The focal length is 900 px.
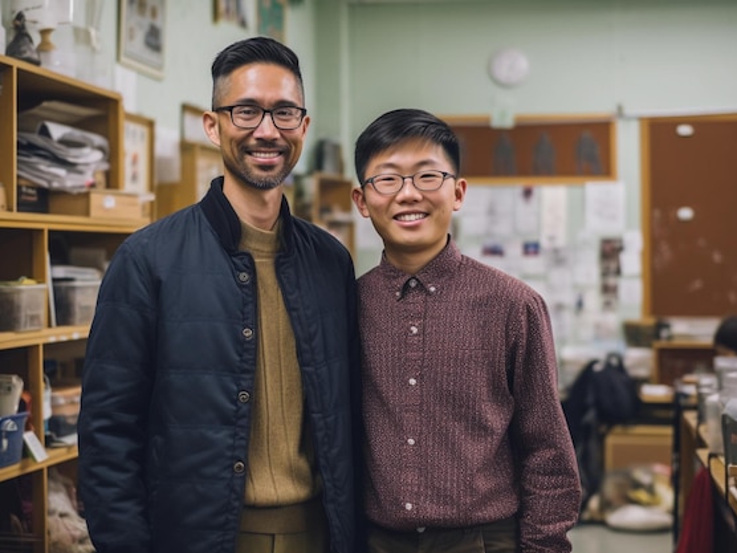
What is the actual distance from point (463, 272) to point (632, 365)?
4370mm

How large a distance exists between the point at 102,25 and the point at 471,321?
2.17 meters

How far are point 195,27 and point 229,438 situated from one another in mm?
2971

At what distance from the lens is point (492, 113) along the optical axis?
616 centimetres

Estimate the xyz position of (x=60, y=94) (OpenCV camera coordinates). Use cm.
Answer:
(-89, -52, 258)

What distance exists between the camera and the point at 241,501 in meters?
1.57

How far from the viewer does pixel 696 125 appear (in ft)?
19.8

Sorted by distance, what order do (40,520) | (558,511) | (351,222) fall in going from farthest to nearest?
(351,222)
(40,520)
(558,511)

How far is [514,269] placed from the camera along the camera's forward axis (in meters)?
6.22

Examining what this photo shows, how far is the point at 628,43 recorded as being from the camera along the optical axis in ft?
20.0

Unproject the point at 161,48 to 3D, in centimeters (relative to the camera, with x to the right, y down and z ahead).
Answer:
(-86, -95, 372)

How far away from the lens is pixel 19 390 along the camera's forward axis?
223cm

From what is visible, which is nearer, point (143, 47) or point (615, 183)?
point (143, 47)

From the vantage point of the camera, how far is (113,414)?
5.01 ft

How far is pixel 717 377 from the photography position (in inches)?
132

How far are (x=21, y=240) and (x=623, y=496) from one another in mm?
4006

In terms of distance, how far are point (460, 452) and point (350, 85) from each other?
16.2ft

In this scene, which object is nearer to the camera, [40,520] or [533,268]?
[40,520]

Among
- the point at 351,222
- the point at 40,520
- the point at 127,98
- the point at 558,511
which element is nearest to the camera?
the point at 558,511

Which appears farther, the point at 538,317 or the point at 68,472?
the point at 68,472

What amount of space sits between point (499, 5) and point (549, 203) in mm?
1396

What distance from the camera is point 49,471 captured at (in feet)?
8.31

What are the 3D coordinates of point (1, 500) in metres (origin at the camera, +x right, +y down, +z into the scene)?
(-0.95, 0.58, 2.32)
